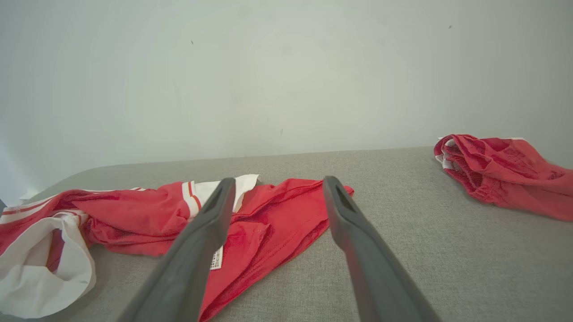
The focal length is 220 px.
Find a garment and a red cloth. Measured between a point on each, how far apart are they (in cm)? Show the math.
Garment: at (134, 219), depth ≈ 24.2 cm
Red cloth: at (498, 167), depth ≈ 23.7 cm
Difference across the image ≈ 41.3 cm
Depth difference = 24.2 − 23.7 = 0.5 cm
Distance = √(difference across the image² + depth difference²) = √(41.3² + 0.5²) = 41.3 cm
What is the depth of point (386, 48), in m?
0.471
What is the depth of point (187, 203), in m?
0.246
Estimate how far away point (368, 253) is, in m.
0.074
